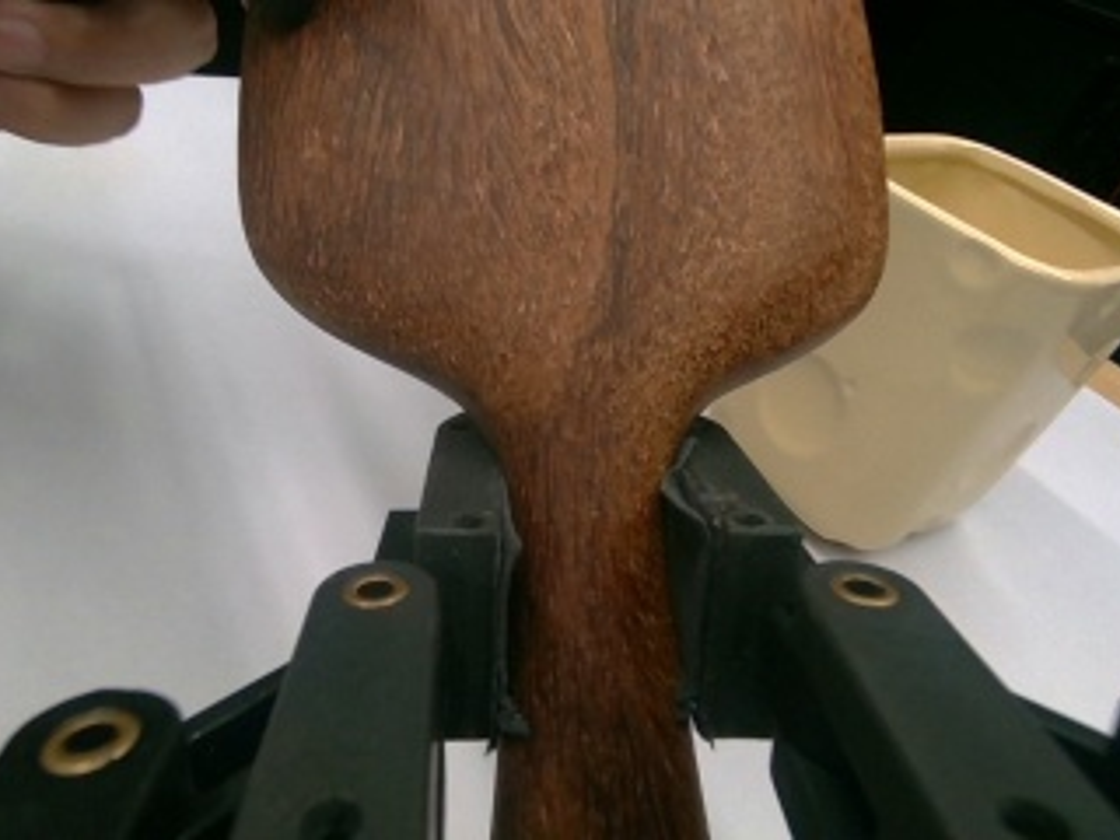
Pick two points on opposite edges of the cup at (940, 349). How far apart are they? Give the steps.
True size ≈ 13.1 cm
Edge pixels: (822, 533), (1052, 177)
Apparent size = √((1052 − 822)² + (533 − 177)²) = 424 px
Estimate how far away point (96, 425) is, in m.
0.230
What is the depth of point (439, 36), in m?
0.090
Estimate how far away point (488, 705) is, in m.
0.075
